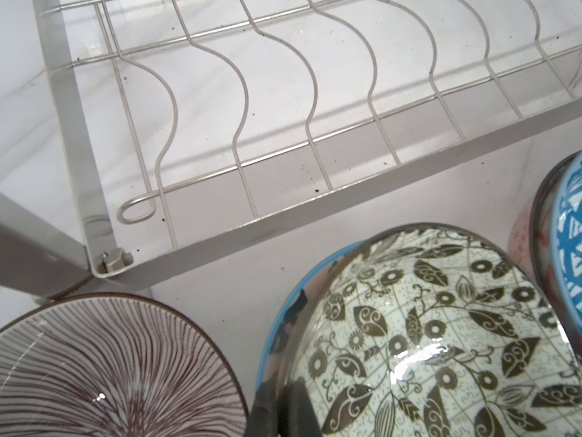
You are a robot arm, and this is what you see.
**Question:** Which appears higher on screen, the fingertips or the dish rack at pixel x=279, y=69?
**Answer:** The dish rack at pixel x=279, y=69

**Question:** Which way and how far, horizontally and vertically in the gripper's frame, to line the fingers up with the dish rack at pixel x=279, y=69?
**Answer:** Right by 0.001m, then up by 0.068m

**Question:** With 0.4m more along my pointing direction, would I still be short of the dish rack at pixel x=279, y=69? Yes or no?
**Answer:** No

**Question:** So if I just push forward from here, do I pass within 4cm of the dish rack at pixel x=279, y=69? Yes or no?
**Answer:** No

